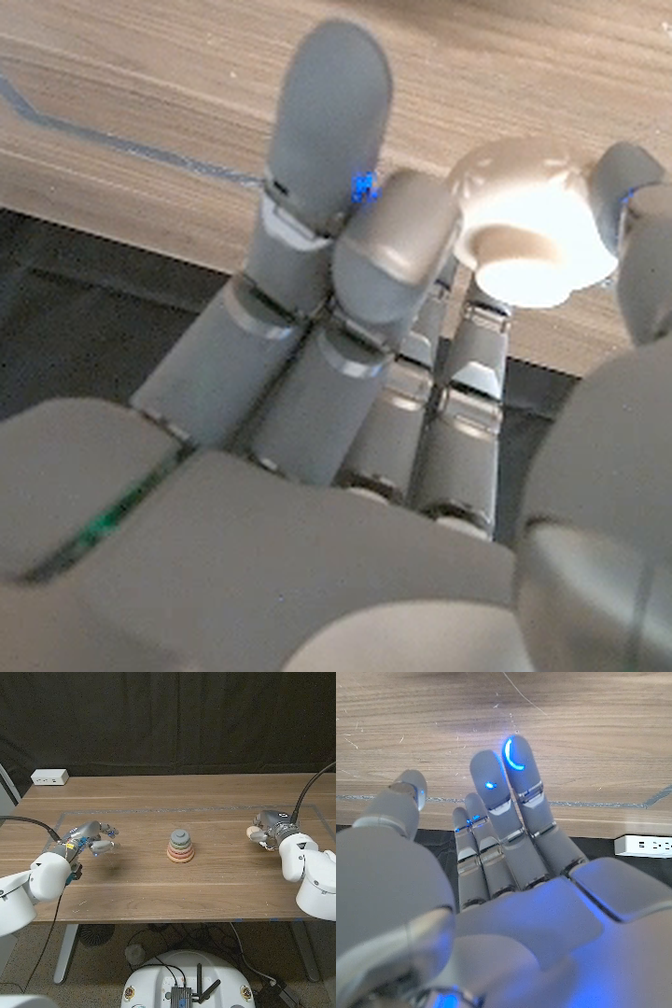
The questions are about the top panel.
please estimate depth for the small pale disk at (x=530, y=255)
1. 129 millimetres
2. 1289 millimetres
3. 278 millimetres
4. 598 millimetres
1
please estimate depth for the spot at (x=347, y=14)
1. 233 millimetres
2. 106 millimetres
1
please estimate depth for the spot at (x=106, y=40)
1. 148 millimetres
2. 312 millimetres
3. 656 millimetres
2
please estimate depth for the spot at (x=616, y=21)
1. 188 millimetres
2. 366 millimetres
1
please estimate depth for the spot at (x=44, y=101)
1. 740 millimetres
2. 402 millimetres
2
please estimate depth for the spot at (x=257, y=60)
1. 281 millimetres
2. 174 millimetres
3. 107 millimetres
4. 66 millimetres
1
